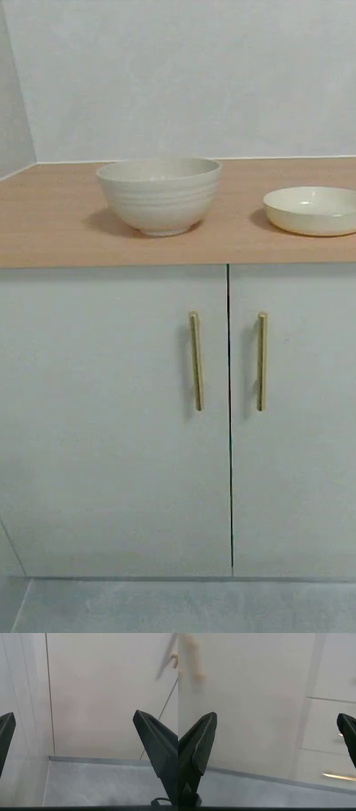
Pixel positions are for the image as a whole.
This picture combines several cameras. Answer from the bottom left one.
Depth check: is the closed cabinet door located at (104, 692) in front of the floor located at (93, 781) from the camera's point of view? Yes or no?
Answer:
yes
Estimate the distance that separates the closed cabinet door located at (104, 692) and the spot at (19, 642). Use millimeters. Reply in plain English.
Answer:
The distance separating the closed cabinet door located at (104, 692) and the spot at (19, 642) is roughly 326 millimeters.
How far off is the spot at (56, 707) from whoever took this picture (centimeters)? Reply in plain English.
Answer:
The spot at (56, 707) lies at roughly 57.4 centimeters from the camera.
